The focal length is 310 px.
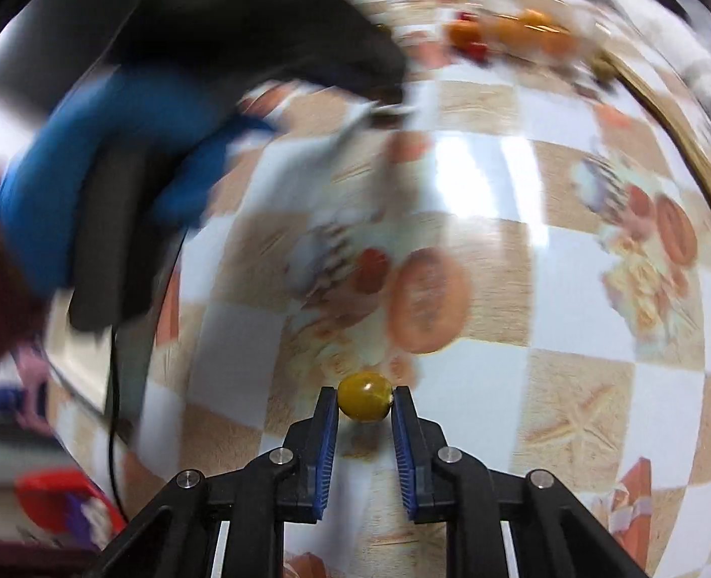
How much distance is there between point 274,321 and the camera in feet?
0.562

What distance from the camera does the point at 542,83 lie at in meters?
0.176

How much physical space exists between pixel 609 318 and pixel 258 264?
20.3 centimetres

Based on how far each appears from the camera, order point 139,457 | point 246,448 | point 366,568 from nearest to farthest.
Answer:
1. point 366,568
2. point 246,448
3. point 139,457

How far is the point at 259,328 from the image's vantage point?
173 mm

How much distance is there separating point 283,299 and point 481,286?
0.107m

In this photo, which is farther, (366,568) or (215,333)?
(215,333)

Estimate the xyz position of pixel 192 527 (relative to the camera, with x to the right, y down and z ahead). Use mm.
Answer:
(-36, 50, 44)

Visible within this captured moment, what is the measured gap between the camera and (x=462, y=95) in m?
0.190

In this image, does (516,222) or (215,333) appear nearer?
(516,222)

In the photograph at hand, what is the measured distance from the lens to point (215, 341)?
0.180 meters

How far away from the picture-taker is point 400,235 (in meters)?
0.165

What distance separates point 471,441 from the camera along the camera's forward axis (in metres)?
0.120

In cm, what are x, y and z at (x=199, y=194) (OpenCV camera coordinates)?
(-5.3, -3.4, 9.4)

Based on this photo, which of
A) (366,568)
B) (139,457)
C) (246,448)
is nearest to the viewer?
(366,568)

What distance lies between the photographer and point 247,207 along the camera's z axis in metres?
0.210

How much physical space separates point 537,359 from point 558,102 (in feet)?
0.639

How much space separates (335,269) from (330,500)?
0.403ft

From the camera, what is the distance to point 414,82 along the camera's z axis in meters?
0.208

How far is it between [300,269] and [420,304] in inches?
2.82

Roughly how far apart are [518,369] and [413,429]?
0.236 ft

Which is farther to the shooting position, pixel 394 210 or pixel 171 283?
pixel 171 283

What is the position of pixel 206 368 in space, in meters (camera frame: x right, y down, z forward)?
(-0.096, 0.049, 0.176)
